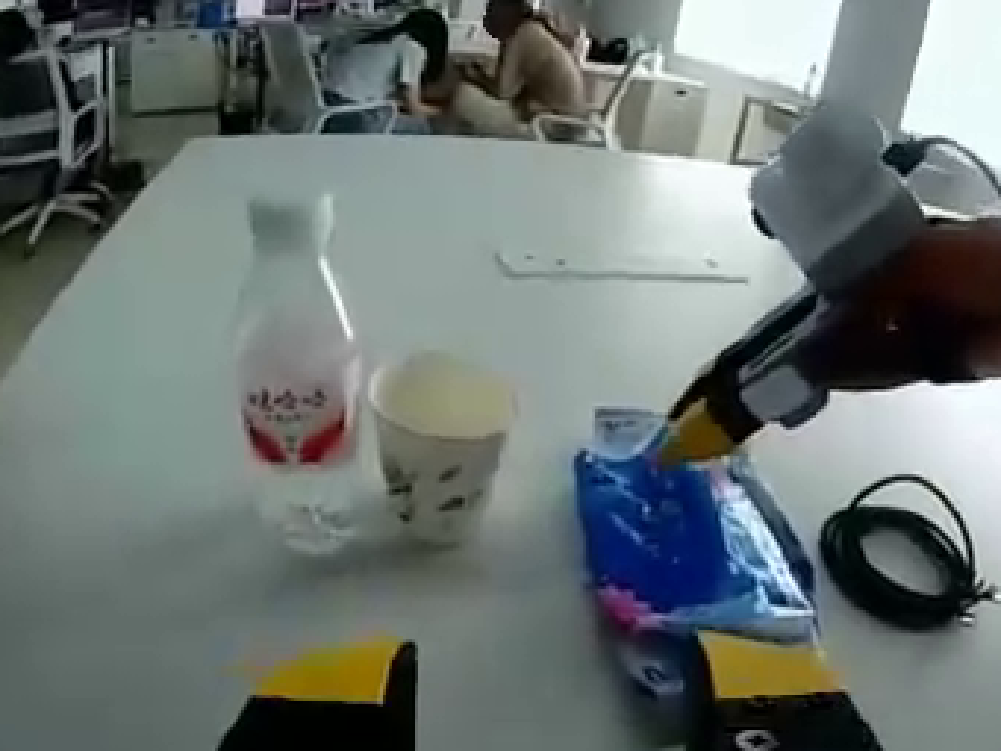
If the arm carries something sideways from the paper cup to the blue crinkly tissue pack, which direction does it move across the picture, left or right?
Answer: right
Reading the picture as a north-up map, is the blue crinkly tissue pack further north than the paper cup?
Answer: no
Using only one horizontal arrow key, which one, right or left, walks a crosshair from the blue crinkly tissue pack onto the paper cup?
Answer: left
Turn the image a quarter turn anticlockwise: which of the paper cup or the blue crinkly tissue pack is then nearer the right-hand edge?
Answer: the blue crinkly tissue pack
